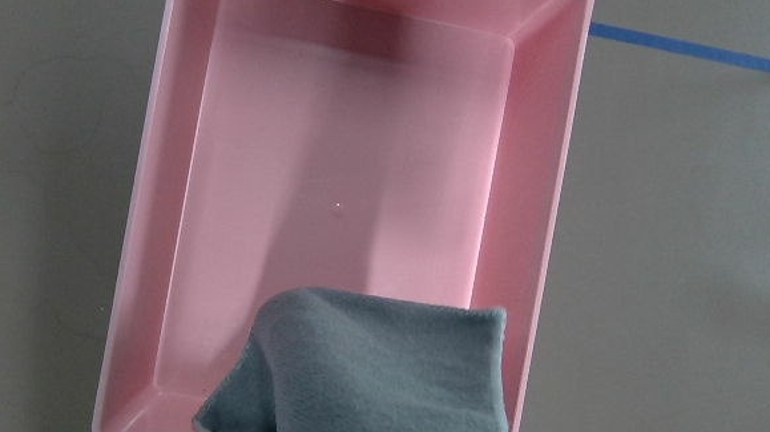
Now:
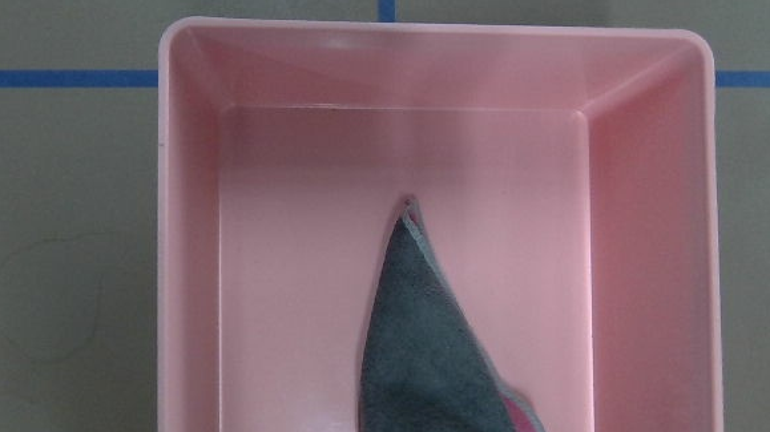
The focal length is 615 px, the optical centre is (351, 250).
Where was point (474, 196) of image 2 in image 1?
[414, 89]
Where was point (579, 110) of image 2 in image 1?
[509, 37]
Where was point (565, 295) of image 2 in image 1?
[471, 182]
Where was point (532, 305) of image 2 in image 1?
[443, 185]
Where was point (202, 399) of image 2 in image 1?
[170, 193]
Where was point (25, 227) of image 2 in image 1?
[52, 43]
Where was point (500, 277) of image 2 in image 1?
[422, 158]
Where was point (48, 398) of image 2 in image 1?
[47, 181]
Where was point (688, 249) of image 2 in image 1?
[553, 136]
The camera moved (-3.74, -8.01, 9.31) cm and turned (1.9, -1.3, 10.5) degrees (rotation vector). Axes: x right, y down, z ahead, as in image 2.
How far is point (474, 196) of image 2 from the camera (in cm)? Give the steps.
Same point in image 1: (414, 89)
Lens distortion: small
Corrected for the turn = (414, 89) rotated by (-1.9, 1.3, -10.5) degrees = (399, 100)
Shift in y = 100 − 196 = -96 px
Pixels from centre = 100 − 250 = -150 px
Depth = (focal length × move down − pixels from centre × move ahead) / shift = (615 × (-8.01) − (-150) × 9.31) / (-96) = (-4926.15 − (-1396.5)) / (-96) = -3529.65 / (-96) = 36.8 cm
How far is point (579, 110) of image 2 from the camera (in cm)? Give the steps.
Same point in image 1: (509, 37)
Lens distortion: small
Corrected for the turn = (509, 37) rotated by (-1.9, 1.3, -10.5) degrees = (482, 32)
Shift in x = 482 − 579 = -97 px
Pixels from centre = 482 − 351 = 131 px
Depth = (focal length × move right − pixels from centre × move ahead) / shift = (615 × (-3.74) − 131 × 9.31) / (-97) = (-2300.1 − 1219.61) / (-97) = -3519.71 / (-97) = 36.3 cm
